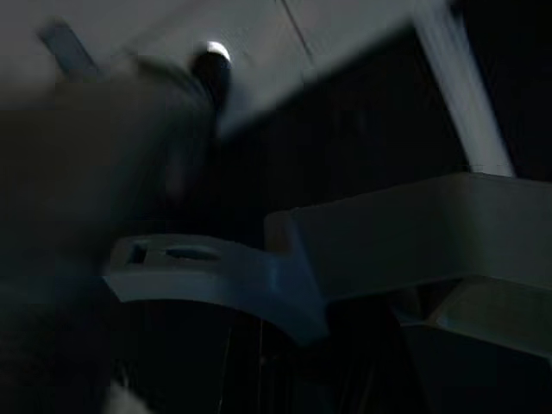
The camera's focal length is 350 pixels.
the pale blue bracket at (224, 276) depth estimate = 6.4 centimeters
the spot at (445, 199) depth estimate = 8.2 centimeters
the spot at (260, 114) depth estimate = 55.3 centimeters
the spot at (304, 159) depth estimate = 56.2 centimeters
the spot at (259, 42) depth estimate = 52.9 centimeters
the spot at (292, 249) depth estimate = 7.5 centimeters
